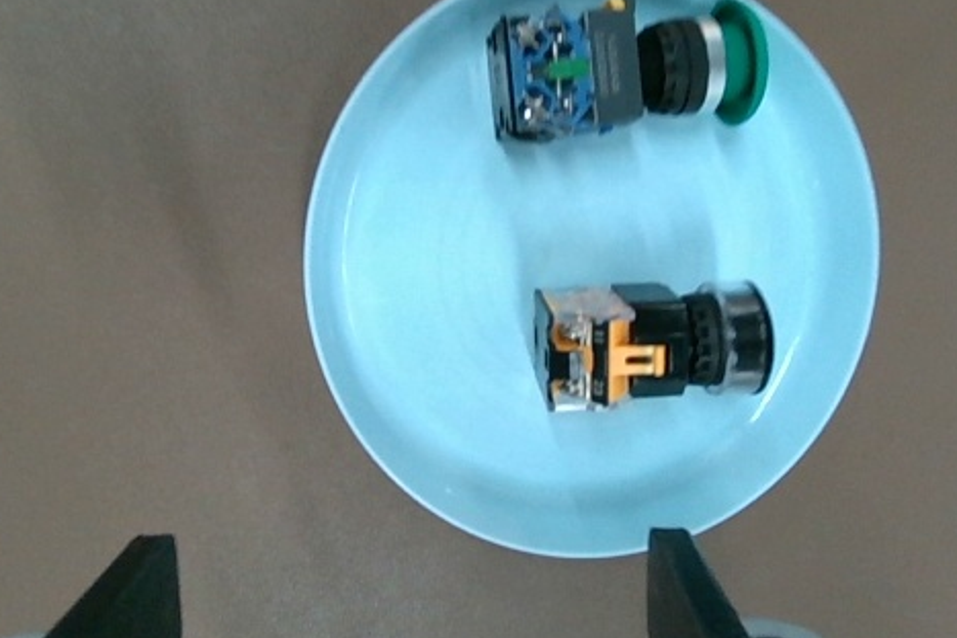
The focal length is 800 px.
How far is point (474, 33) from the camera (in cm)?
24.2
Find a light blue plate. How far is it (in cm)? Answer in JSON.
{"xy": [435, 222], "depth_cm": 24.9}
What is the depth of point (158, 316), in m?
0.236
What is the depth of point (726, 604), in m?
0.121
